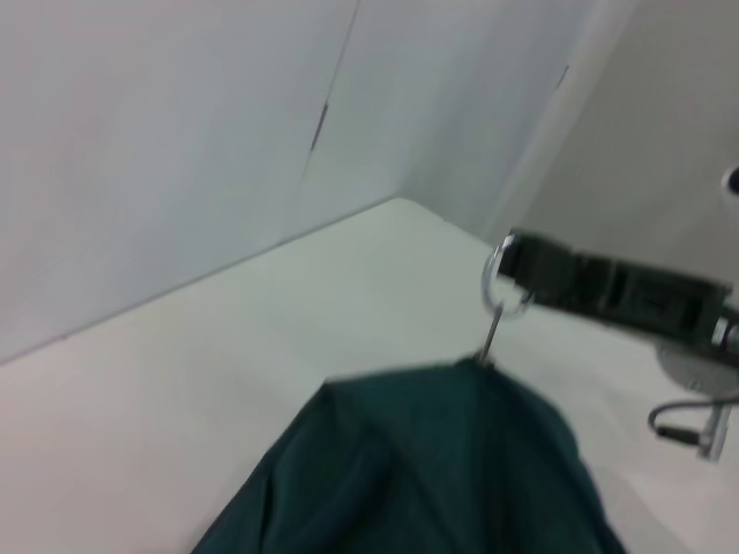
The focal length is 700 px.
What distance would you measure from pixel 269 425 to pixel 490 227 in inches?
35.68

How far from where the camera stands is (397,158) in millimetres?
795

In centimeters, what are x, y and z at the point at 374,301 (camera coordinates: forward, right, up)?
(66.8, 1.2, -2.1)

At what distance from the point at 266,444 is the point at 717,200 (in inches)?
44.97

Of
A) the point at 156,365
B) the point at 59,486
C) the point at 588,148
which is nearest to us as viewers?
the point at 59,486

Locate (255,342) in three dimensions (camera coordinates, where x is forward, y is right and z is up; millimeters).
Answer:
(559, -84, -49)

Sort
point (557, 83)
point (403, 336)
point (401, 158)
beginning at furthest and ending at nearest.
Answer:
1. point (557, 83)
2. point (401, 158)
3. point (403, 336)

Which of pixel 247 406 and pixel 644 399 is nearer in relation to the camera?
pixel 247 406

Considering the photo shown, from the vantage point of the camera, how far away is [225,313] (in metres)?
0.573

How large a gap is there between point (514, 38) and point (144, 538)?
717 millimetres

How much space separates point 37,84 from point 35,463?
210 millimetres

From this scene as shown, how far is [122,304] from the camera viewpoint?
0.519m

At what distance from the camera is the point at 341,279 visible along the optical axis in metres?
0.677

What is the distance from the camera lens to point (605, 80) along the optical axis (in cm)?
130.2

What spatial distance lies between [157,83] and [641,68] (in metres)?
1.087

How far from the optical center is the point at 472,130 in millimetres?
945

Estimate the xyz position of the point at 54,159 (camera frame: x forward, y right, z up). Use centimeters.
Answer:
(39.0, -16.9, 6.6)

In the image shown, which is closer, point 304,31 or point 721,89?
point 304,31

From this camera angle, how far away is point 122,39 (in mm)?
383

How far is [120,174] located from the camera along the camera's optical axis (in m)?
0.440

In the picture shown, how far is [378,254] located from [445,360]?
16.0cm

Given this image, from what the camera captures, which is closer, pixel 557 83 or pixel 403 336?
pixel 403 336

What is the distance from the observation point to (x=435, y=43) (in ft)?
2.307
